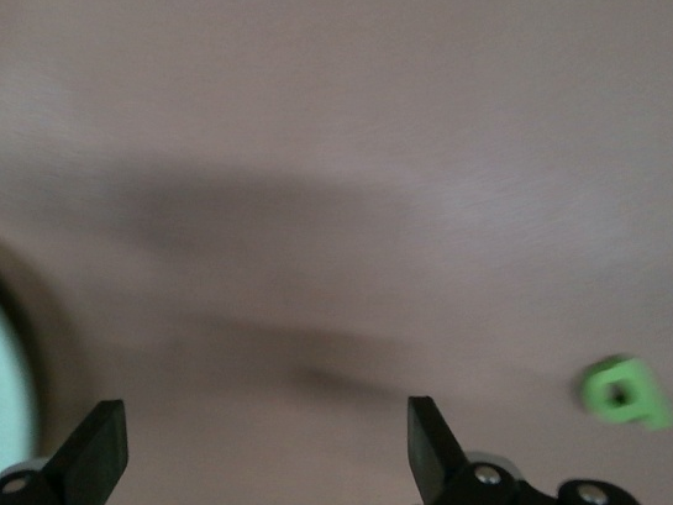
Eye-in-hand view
How far laterally do the gripper fingers have to travel to be aligned with the green p-shaped letter near (x=621, y=390)? Answer in inches. Use a full sentence.
=> The off-center distance of the green p-shaped letter near (x=621, y=390) from the gripper centerline is 5.9 inches right.
gripper pushed 0.9 inches where it points... still short of the green p-shaped letter near (x=621, y=390)?
=> Yes
